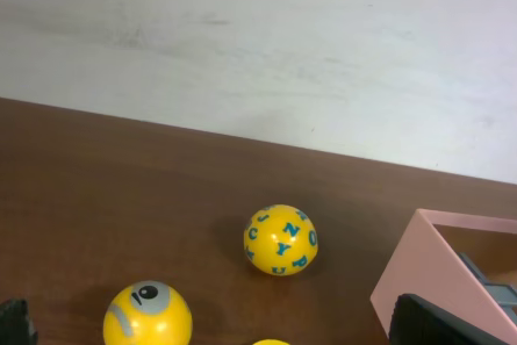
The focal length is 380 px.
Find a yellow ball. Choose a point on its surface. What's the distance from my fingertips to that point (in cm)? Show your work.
Where the fingertips would meet: at (212, 316), depth ≈ 9.5 cm
Yellow ball: at (280, 238), depth ≈ 31.9 cm
Forward = object depth - fingertip depth = 31.9 - 9.5 = 22.4 cm
Right of the fingertips ≈ 5.5 cm
Down from the fingertips ≈ 1.3 cm
Total distance = √(forward² + right² + down²) = √(22.4² + 5.5² + 1.3²) = 23.1 cm
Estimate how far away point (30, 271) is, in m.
0.314
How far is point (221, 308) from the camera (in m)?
0.312
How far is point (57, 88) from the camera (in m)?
0.601
